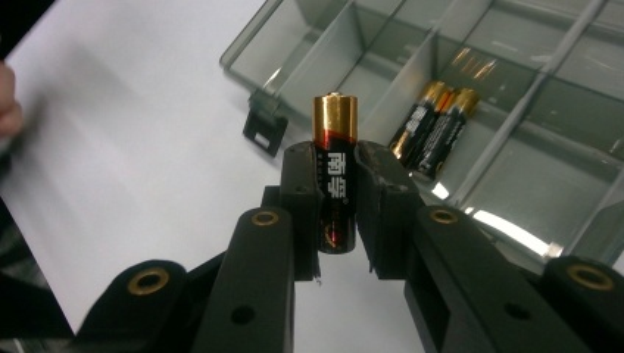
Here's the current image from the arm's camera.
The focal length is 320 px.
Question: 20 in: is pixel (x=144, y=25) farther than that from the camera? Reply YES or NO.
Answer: NO

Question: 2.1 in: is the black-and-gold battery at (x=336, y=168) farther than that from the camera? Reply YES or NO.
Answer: YES

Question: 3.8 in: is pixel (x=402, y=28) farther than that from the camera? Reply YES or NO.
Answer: YES

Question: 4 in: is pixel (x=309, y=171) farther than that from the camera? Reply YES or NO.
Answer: NO

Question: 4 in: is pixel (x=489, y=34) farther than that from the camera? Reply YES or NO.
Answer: YES

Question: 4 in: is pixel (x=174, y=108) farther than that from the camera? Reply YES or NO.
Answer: YES

